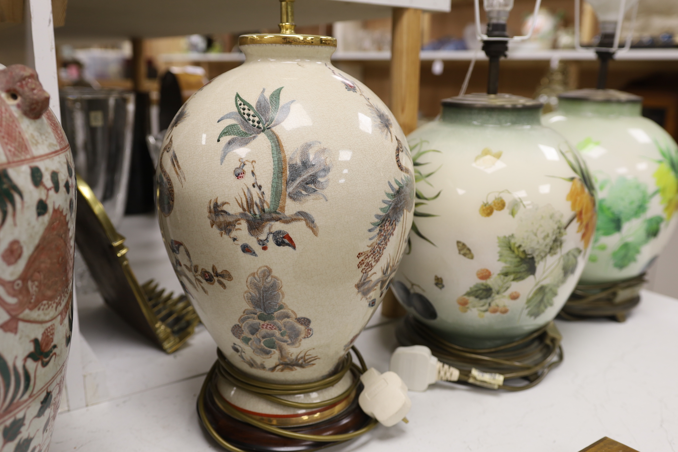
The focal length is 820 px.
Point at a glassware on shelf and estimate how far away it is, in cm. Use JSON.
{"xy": [100, 141], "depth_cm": 125.2}
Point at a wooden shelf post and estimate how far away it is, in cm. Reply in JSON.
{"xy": [403, 95], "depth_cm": 103.4}
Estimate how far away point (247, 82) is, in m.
0.765
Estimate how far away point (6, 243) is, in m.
0.618
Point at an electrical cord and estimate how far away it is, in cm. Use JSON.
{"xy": [493, 358], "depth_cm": 94.4}
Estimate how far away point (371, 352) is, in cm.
102.3
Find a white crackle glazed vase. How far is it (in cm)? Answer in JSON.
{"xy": [284, 208], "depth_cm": 73.1}
